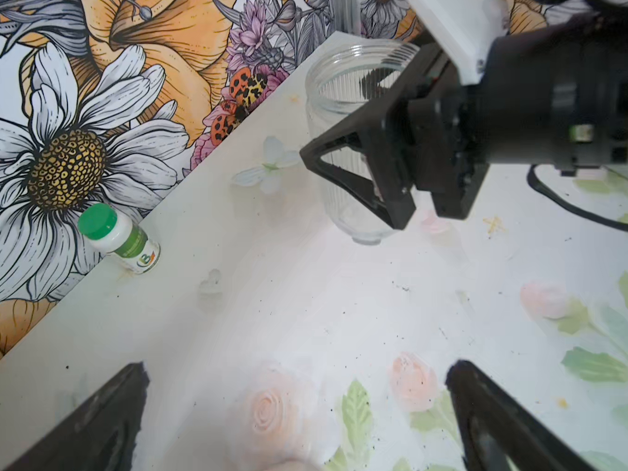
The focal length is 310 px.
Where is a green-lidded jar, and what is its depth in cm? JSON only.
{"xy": [108, 230], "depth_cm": 36.6}
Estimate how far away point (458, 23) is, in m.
0.131
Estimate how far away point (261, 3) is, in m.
0.509
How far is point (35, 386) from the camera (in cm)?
37.9
